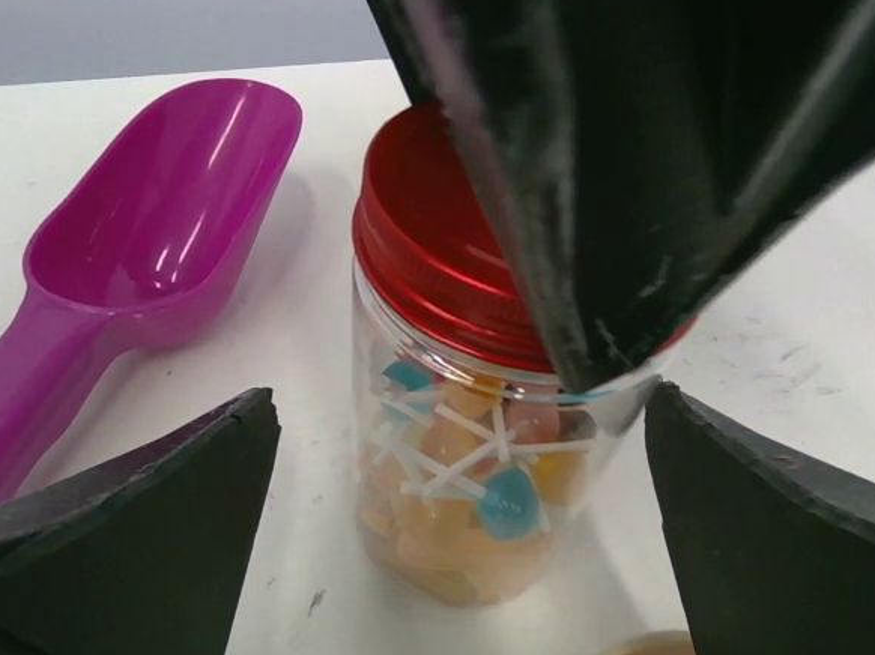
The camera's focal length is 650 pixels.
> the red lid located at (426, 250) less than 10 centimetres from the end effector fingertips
yes
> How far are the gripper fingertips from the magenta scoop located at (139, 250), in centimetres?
roughly 14.3 centimetres
